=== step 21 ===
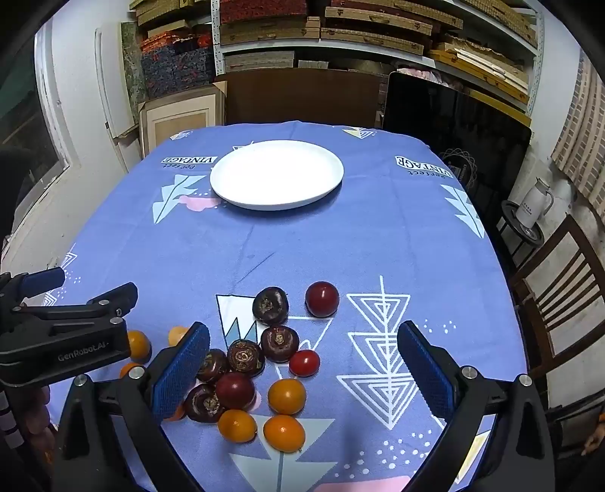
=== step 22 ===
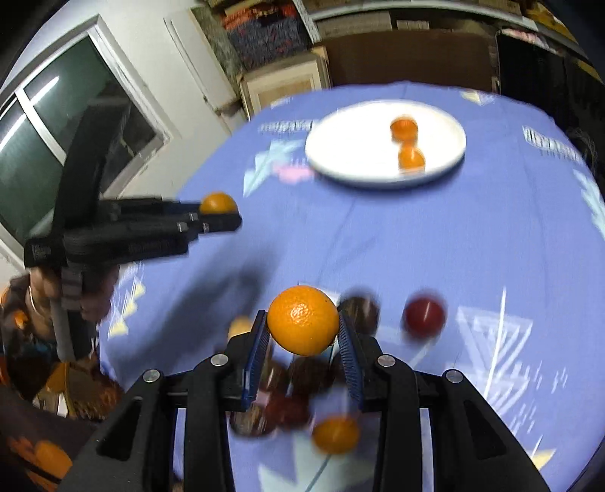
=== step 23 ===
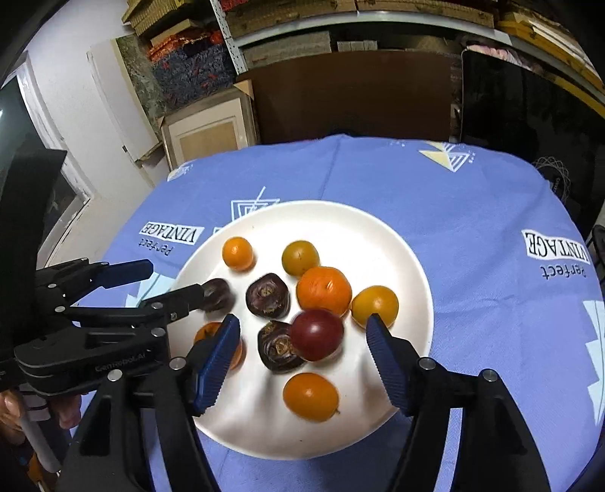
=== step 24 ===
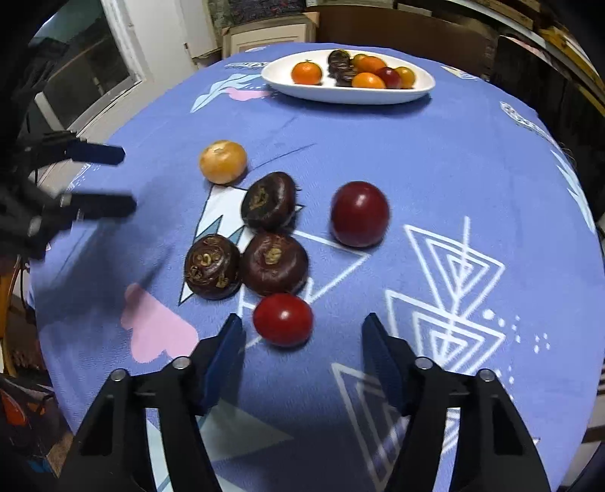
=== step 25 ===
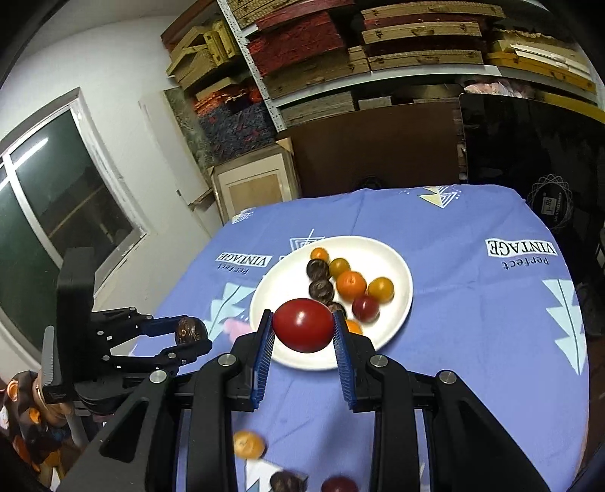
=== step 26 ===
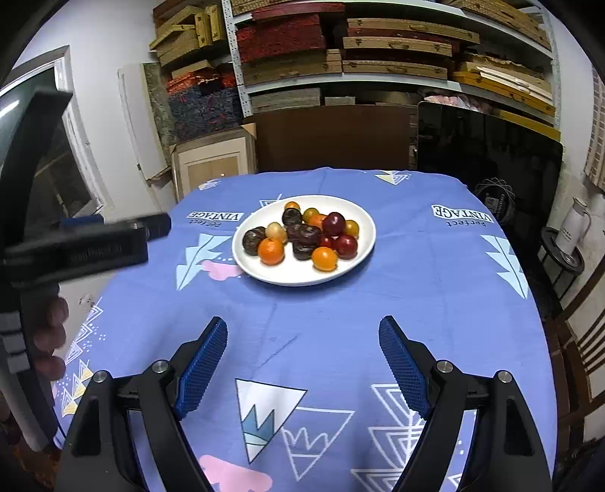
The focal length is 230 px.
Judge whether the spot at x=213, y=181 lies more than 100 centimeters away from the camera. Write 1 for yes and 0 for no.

0

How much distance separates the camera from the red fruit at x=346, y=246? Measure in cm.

36.2 centimeters

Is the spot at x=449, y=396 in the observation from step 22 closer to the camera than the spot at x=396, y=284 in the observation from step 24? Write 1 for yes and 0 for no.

1

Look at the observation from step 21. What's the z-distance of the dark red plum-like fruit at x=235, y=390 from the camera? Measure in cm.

18.3 centimeters

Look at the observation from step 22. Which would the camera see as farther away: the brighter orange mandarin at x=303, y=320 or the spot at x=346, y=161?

the spot at x=346, y=161

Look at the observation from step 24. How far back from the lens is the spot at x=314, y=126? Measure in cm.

21.7 centimeters

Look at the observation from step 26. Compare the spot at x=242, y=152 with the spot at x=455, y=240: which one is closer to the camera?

the spot at x=455, y=240

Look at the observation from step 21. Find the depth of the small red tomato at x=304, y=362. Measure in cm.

21.4 centimeters

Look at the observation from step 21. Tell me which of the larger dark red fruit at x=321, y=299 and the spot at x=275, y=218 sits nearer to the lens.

the larger dark red fruit at x=321, y=299

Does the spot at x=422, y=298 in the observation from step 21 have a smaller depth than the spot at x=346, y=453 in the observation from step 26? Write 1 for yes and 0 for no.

0

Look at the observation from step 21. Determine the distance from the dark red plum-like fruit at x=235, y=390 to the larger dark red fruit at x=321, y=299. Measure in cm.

13.2 centimeters

